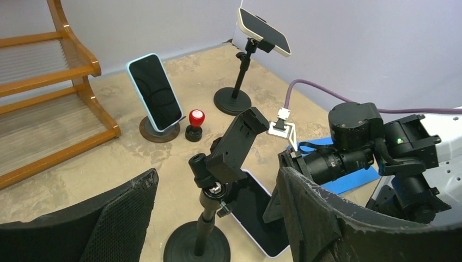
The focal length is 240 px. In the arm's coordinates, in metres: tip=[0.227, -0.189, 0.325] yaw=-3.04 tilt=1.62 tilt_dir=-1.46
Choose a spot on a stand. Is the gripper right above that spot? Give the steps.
Stand: pixel (156, 136)
Spot straight below the gripper: below the picture
Offset right in the picture ≈ -0.106 m
Offset up in the picture ≈ 0.288 m
Picture right, in the arm's axes = (cos(yaw), sin(yaw)) = (cos(-3.04), sin(-3.04)) = (-0.995, -0.101)
Picture up, in the arm's axes = (-sin(yaw), cos(yaw)) = (0.101, -0.995)
Move = offset right × picture right + offset up × picture up = -0.106 × (-0.995, -0.101) + 0.288 × (0.101, -0.995) = (0.135, -0.276) m
Target = tip + move = (0.227, -0.189) + (0.135, -0.276) = (0.362, -0.465) m
Distance to move = √(0.135² + (-0.276)²) = 0.307 m
Lined up (within 0.02 m)? 0.307 ≥ 0.02, so no
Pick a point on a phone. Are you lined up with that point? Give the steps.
Phone: pixel (145, 68)
Spot straight below the gripper: below the picture
Offset right in the picture ≈ -0.135 m
Offset up in the picture ≈ 0.320 m
Picture right, in the arm's axes = (cos(yaw), sin(yaw)) = (cos(-3.04), sin(-3.04)) = (-0.995, -0.101)
Picture up, in the arm's axes = (-sin(yaw), cos(yaw)) = (0.101, -0.995)
Move = offset right × picture right + offset up × picture up = -0.135 × (-0.995, -0.101) + 0.320 × (0.101, -0.995) = (0.167, -0.305) m
Target = tip + move = (0.227, -0.189) + (0.167, -0.305) = (0.394, -0.494) m
Distance to move = √(0.167² + (-0.305)²) = 0.348 m
Lined up (within 0.02 m)? 0.348 ≥ 0.02, so no
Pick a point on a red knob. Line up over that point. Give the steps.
Red knob: pixel (196, 114)
Spot straight below the gripper: below the picture
Offset right in the picture ≈ -0.026 m
Offset up in the picture ≈ 0.309 m
Picture right, in the arm's axes = (cos(yaw), sin(yaw)) = (cos(-3.04), sin(-3.04)) = (-0.995, -0.101)
Picture up, in the arm's axes = (-sin(yaw), cos(yaw)) = (0.101, -0.995)
Move = offset right × picture right + offset up × picture up = -0.026 × (-0.995, -0.101) + 0.309 × (0.101, -0.995) = (0.057, -0.305) m
Target = tip + move = (0.227, -0.189) + (0.057, -0.305) = (0.284, -0.494) m
Distance to move = √(0.057² + (-0.305)²) = 0.310 m
Already lined up (within 0.02 m)? 0.310 ≥ 0.02, so no
